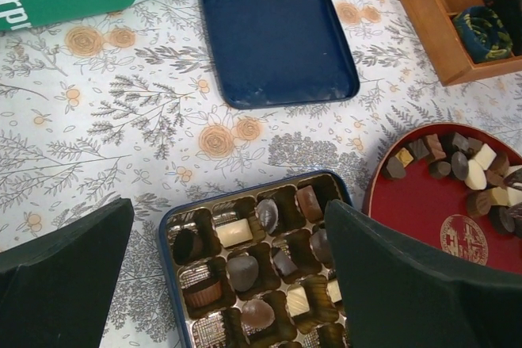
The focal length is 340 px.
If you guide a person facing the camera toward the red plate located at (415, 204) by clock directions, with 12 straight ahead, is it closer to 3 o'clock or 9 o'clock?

9 o'clock.

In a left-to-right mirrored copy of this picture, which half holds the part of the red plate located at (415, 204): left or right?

Left.

